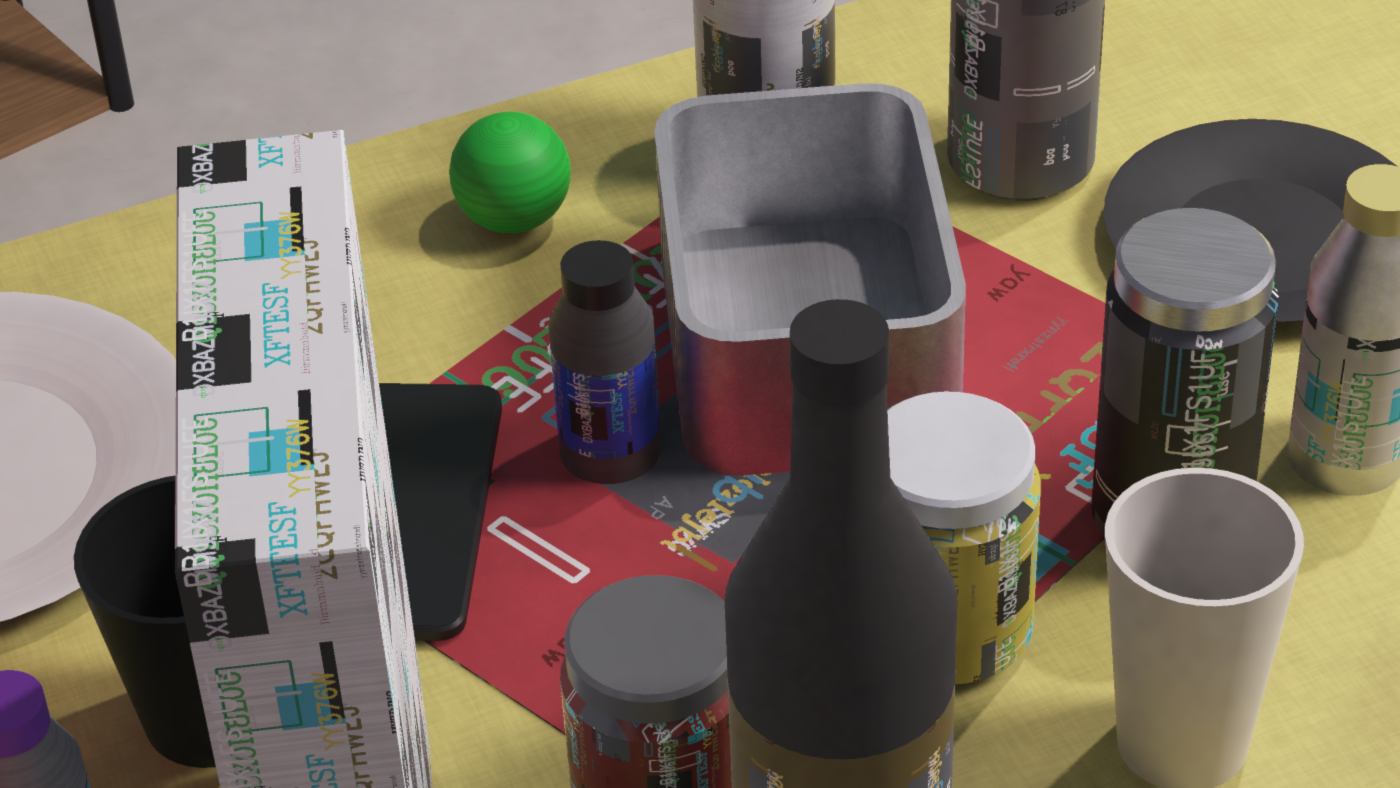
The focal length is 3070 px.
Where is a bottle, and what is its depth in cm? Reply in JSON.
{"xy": [604, 367], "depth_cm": 127.1}
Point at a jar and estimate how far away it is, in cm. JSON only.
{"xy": [1184, 351], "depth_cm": 118.2}
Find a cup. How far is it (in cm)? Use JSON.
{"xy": [1189, 644], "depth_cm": 111.2}
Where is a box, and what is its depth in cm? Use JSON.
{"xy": [288, 478], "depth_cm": 88.4}
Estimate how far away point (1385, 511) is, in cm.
128.8
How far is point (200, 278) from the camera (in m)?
0.952
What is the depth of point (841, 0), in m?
2.651
